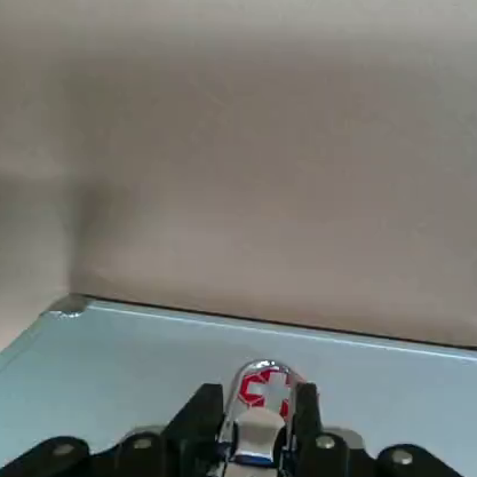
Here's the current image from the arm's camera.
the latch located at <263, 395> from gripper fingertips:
1.6 centimeters.
